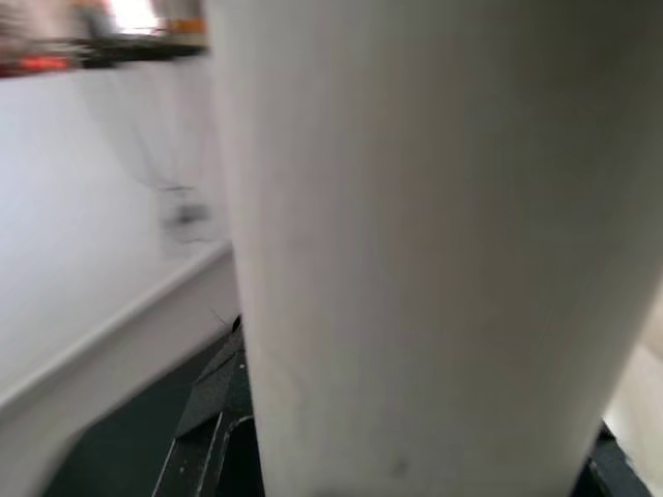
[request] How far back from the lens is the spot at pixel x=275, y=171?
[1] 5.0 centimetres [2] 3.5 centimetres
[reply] 1
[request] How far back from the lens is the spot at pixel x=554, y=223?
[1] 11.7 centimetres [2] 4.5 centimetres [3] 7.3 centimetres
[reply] 2
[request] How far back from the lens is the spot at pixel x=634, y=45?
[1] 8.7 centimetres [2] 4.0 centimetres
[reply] 2
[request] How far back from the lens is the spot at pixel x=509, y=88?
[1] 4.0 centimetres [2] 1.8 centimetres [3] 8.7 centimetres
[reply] 1
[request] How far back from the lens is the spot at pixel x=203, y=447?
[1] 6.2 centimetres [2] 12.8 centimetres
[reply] 1
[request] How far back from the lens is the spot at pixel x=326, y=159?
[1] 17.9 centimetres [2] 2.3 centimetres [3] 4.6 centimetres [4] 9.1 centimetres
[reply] 3
